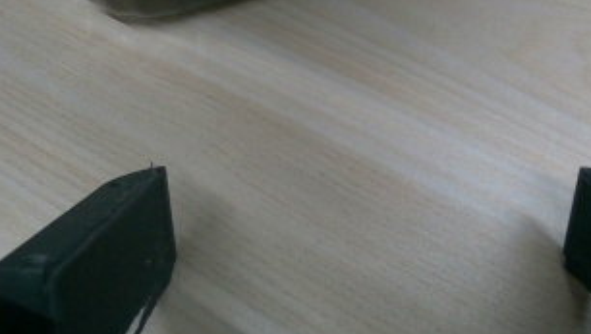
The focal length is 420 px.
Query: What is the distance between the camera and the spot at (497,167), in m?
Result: Approximately 0.105 m.
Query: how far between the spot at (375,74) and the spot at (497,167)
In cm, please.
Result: Approximately 4.2 cm.
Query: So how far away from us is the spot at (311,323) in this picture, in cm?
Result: Approximately 9.3 cm.
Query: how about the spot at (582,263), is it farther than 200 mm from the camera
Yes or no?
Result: No.
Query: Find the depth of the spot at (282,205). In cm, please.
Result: Approximately 10.5 cm.
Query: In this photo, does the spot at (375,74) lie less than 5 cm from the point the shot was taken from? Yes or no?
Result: No.
